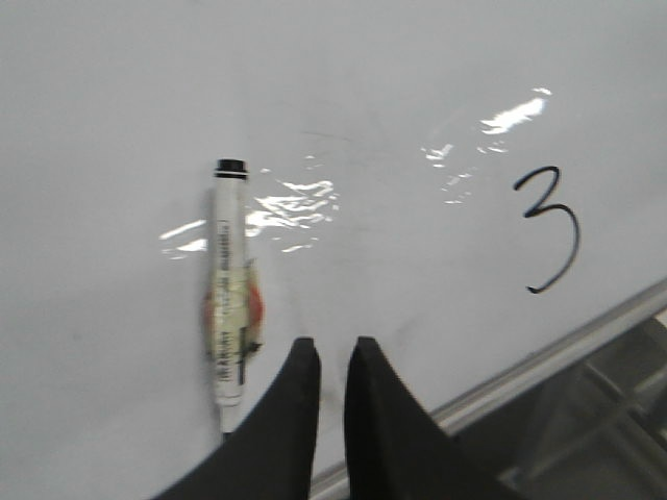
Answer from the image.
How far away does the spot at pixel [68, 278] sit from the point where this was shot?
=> From the viewpoint of this photo, the spot at pixel [68, 278] is 24.1 cm away.
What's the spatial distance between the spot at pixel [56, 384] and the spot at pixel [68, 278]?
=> The Euclidean distance from the spot at pixel [56, 384] to the spot at pixel [68, 278] measures 4.9 cm.
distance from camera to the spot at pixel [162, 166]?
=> Seen from the camera, the spot at pixel [162, 166] lies at a depth of 25.4 cm.
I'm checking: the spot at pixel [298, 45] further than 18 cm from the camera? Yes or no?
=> yes
